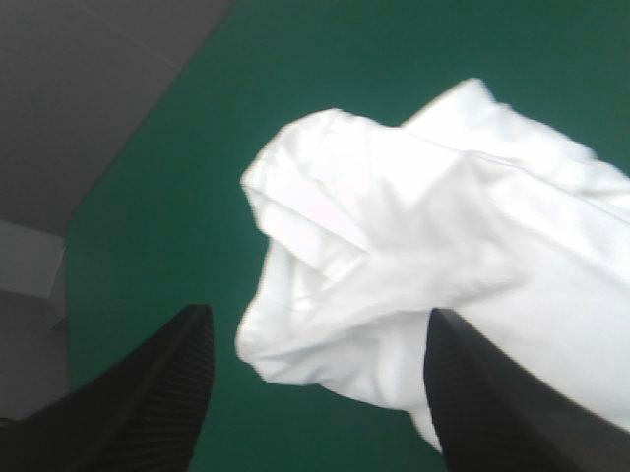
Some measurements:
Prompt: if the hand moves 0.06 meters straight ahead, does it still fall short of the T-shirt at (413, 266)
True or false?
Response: True.

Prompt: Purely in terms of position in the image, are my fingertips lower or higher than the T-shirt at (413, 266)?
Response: Lower.

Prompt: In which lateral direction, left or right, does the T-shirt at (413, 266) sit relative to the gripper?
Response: Right.

